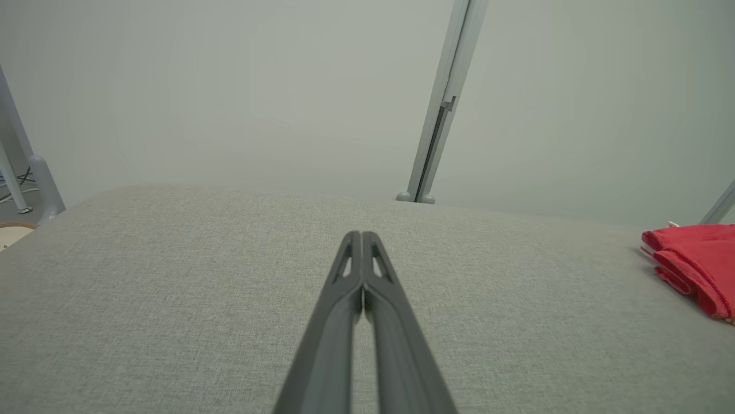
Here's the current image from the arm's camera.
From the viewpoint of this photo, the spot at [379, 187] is 30.9 inches away.
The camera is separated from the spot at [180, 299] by 8.8 inches.
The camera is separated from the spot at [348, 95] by 26.0 inches.
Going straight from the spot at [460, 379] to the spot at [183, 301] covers 8.7 inches.
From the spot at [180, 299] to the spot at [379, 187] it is 24.1 inches.
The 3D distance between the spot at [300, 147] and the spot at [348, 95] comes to 6.9 inches.
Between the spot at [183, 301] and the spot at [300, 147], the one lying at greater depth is the spot at [300, 147].
